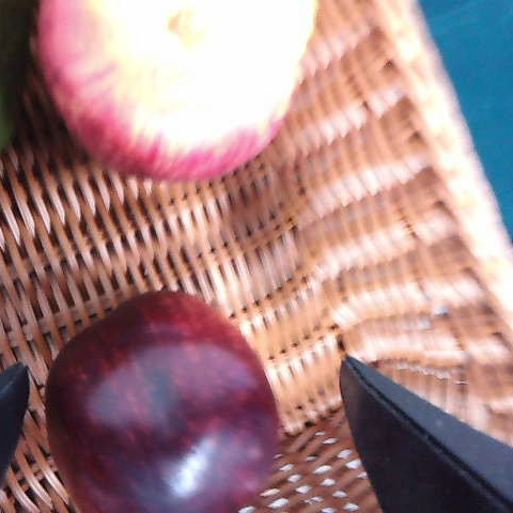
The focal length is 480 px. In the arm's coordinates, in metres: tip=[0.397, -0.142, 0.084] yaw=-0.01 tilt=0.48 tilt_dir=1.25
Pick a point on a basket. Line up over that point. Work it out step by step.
Basket: at (371, 268)
Going straight down, the gripper lands at: (190, 373)
Offset right in the image ≈ 0.066 m
Offset up in the image ≈ 0.028 m
Image right, in the arm's axes = (cos(yaw), sin(yaw)) = (cos(-0.01), sin(-0.01)) = (1.000, -0.010)
Image up, in the arm's axes = (-sin(yaw), cos(yaw)) = (0.010, 1.000)
Move = offset right × image right + offset up × image up = 0.066 × (1.000, -0.010) + 0.028 × (0.010, 1.000) = (0.066, 0.027) m
Target = tip + move = (0.397, -0.142) + (0.066, 0.027) = (0.463, -0.115) m
Length of the move = √(0.066² + 0.027²) = 0.071 m
Lined up to begin with (within 0.02 m)? 0.071 ≥ 0.02, so no
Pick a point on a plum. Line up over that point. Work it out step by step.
Plum: at (164, 405)
Going straight down, the gripper lands at: (190, 373)
Offset right in the image ≈ -0.008 m
Offset up in the image ≈ -0.005 m
Image right, in the arm's axes = (cos(yaw), sin(yaw)) = (cos(-0.01), sin(-0.01)) = (1.000, -0.010)
Image up, in the arm's axes = (-sin(yaw), cos(yaw)) = (0.010, 1.000)
Move = offset right × image right + offset up × image up = -0.008 × (1.000, -0.010) + (-0.005) × (0.010, 1.000) = (-0.008, -0.005) m
Target = tip + move = (0.397, -0.142) + (-0.008, -0.005) = (0.389, -0.147) m
Length of the move = √((-0.008)² + (-0.005)²) = 0.009 m
Lined up to begin with (within 0.02 m)? 0.009 < 0.02, so yes
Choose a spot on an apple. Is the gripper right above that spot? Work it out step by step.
Apple: at (174, 81)
Going straight down, the gripper lands at: (190, 373)
Offset right in the image ≈ -0.006 m
Offset up in the image ≈ 0.067 m
Image right, in the arm's axes = (cos(yaw), sin(yaw)) = (cos(-0.01), sin(-0.01)) = (1.000, -0.010)
Image up, in the arm's axes = (-sin(yaw), cos(yaw)) = (0.010, 1.000)
Move = offset right × image right + offset up × image up = -0.006 × (1.000, -0.010) + 0.067 × (0.010, 1.000) = (-0.005, 0.067) m
Target = tip + move = (0.397, -0.142) + (-0.005, 0.067) = (0.392, -0.075) m
Length of the move = √((-0.005)² + 0.067²) = 0.067 m
Lined up (within 0.02 m)? 0.067 ≥ 0.02, so no
